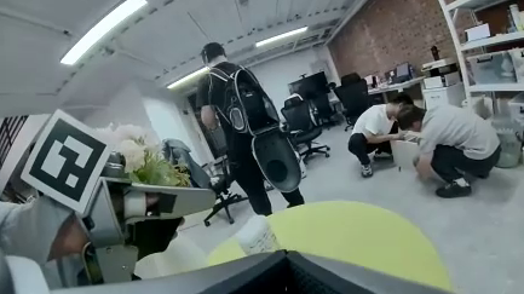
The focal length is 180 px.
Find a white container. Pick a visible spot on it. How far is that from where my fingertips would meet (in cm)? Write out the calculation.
Where the fingertips would meet: at (274, 251), depth ≈ 10.7 cm
White container: at (254, 236), depth ≈ 32.1 cm
Forward = object depth − fingertip depth = 32.1 − 10.7 = 21.4 cm
Right of the fingertips ≈ -4.9 cm
Down from the fingertips ≈ 7.7 cm
Distance = √(forward² + right² + down²) = √(21.4² + (-4.9)² + 7.7²) = 23.3 cm
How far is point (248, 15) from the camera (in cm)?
287.0
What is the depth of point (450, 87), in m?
1.72
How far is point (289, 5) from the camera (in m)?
2.97
